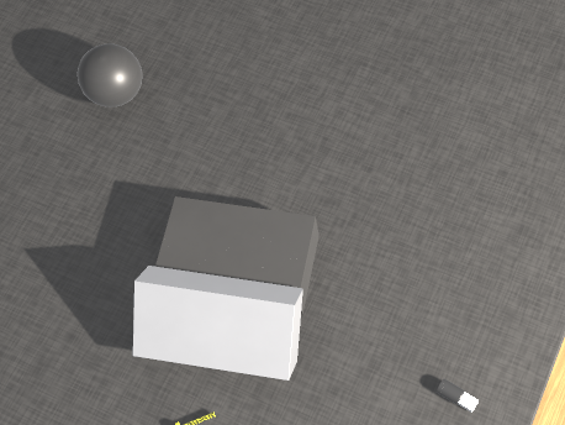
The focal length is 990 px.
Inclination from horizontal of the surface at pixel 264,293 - 45°
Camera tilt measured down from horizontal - 64°
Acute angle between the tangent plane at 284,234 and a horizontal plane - 0°
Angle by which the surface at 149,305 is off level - 45°
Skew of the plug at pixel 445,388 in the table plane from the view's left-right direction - 35°
